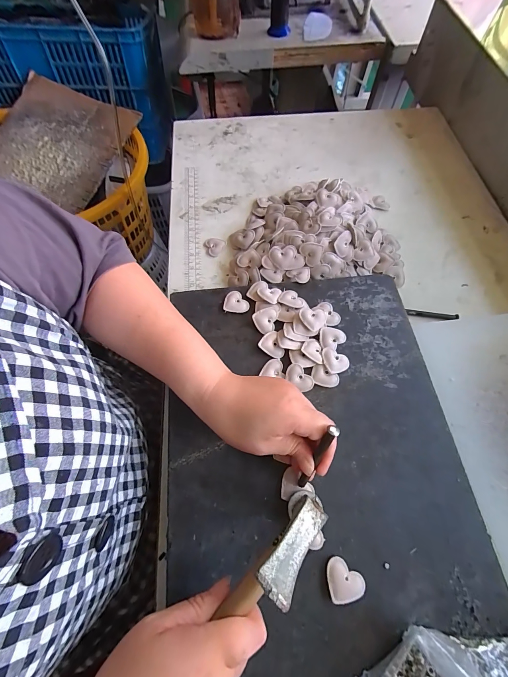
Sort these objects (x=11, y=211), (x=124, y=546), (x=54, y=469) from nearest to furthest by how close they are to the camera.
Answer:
1. (x=54, y=469)
2. (x=11, y=211)
3. (x=124, y=546)

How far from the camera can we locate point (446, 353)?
35.7 centimetres

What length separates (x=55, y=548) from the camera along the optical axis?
6.73 inches

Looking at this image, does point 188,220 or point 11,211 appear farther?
point 188,220

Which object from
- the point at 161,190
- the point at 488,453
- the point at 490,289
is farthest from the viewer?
the point at 161,190

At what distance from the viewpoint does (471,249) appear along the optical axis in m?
0.45

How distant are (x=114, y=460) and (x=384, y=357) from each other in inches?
11.76

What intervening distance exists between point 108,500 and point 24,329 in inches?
5.37

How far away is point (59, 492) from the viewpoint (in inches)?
7.01

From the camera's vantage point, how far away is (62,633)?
0.611 feet

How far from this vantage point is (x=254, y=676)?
0.24m

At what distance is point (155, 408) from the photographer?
0.40 m

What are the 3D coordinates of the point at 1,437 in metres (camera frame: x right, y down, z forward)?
(-0.134, 0.053, 0.158)

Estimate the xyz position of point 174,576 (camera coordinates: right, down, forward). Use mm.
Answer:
(-70, 210, 264)

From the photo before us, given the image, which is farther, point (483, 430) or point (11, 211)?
point (483, 430)

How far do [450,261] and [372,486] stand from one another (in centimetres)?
35.0

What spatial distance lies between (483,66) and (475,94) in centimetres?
4.2

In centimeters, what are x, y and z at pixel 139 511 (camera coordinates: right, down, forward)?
(-10.9, 16.5, 28.4)

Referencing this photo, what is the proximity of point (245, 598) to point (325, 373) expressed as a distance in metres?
0.21

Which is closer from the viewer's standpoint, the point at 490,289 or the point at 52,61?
the point at 490,289

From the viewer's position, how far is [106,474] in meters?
0.22

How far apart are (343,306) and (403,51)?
0.77 m

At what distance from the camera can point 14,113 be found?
0.81 m
